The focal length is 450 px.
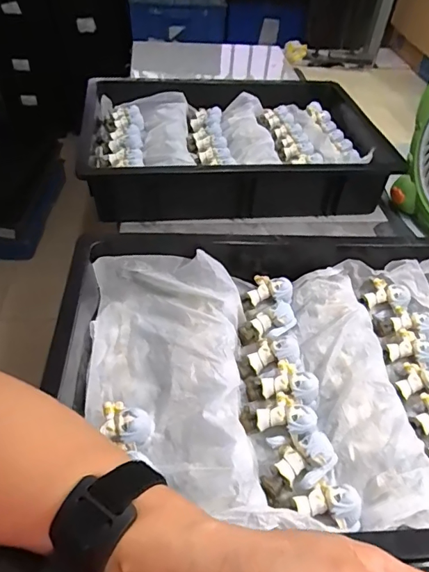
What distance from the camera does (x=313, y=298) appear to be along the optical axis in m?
0.47

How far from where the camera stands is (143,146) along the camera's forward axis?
28.15 inches

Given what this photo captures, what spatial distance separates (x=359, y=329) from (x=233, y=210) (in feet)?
0.94

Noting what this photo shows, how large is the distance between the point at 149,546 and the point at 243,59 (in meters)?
2.16

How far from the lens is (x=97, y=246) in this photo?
17.82 inches

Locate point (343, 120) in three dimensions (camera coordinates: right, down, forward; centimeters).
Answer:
(21.8, -28.0, 76.1)

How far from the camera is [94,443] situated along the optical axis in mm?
250

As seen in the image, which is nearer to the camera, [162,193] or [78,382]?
[78,382]

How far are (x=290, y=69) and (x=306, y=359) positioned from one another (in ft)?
3.21

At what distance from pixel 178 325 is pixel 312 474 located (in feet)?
0.57

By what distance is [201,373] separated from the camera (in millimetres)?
383

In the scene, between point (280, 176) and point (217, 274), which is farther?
point (280, 176)

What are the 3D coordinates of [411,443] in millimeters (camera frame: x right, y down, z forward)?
(153, 122, 356)

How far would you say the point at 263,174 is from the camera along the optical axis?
0.57 m

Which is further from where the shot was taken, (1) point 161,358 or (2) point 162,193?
(2) point 162,193

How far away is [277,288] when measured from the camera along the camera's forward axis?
0.47 meters

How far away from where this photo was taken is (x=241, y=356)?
0.44 m

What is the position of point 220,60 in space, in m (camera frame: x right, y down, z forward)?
(0.025, -0.903, 1.791)

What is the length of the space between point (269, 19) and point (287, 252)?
2.06 meters

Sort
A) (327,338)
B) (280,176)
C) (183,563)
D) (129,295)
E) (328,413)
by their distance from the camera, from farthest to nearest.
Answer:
(280,176) > (129,295) > (327,338) > (328,413) > (183,563)

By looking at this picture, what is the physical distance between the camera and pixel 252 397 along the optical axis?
15.73 inches

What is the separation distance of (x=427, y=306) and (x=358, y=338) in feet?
0.36

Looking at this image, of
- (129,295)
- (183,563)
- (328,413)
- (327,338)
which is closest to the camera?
(183,563)
